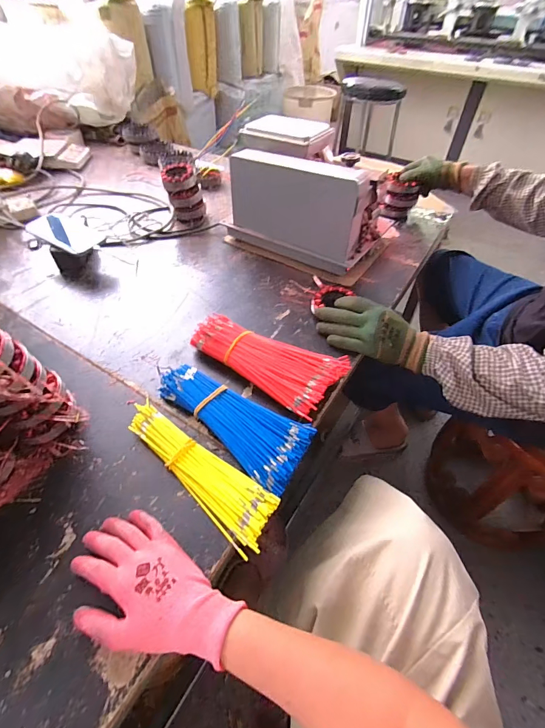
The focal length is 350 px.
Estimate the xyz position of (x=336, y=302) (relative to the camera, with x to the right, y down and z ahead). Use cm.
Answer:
(11.9, -11.3, 65.1)

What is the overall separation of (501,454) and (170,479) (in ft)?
2.169

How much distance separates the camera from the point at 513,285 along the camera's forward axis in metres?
0.829

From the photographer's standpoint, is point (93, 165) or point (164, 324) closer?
point (164, 324)

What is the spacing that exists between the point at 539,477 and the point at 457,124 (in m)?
2.285

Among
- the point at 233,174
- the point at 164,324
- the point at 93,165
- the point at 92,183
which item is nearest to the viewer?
the point at 164,324

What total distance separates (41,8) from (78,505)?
1969 mm

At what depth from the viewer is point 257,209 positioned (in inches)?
30.31

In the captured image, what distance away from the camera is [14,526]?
41.9cm

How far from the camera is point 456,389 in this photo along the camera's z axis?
0.570 m

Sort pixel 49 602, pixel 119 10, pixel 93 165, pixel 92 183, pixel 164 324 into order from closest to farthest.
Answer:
pixel 49 602, pixel 164 324, pixel 92 183, pixel 93 165, pixel 119 10

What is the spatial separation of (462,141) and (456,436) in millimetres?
2044

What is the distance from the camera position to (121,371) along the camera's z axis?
0.577 meters

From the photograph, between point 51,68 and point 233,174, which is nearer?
point 233,174

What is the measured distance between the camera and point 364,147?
6.295 ft

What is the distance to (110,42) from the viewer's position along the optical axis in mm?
1256

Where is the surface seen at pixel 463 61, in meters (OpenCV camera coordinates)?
(0.988, -1.563, 1.819)

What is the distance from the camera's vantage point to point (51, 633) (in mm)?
349

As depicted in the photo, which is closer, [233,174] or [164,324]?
[164,324]

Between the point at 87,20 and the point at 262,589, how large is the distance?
1943 millimetres

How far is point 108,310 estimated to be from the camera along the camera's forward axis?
678 millimetres

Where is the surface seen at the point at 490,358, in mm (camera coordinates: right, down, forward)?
(340, -8, 547)

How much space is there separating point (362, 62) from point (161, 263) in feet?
7.209
